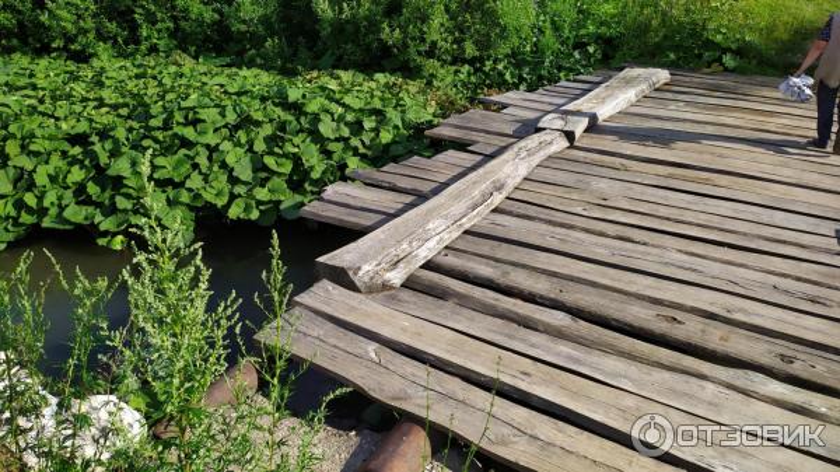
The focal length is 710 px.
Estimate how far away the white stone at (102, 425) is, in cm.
275.4
